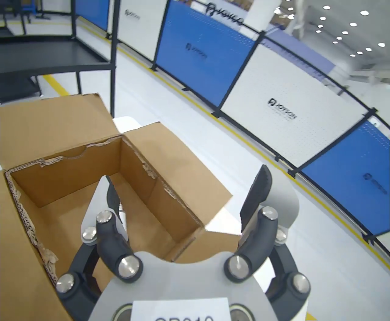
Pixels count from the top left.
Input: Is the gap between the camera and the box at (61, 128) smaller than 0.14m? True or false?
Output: false
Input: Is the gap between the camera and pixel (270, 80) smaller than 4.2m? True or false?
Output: true
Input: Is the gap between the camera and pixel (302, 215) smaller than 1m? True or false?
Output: false
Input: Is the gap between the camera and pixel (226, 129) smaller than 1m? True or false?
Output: false
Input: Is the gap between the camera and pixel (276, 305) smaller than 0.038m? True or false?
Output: false
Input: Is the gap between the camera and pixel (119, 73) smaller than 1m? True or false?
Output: false
